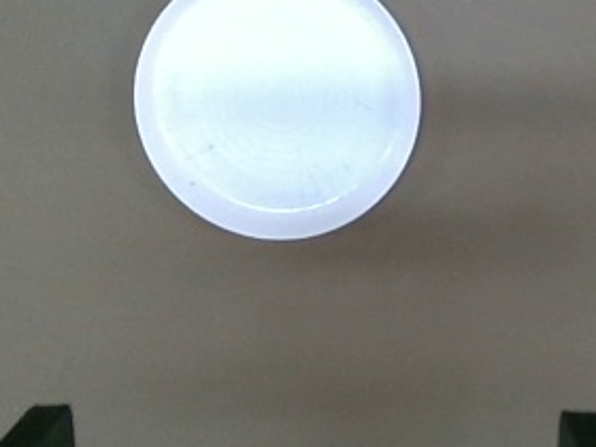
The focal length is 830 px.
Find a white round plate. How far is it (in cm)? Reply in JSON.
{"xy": [275, 96], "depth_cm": 54.4}
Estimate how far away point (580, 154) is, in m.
0.55
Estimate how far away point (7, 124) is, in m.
0.55
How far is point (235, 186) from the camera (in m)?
0.56
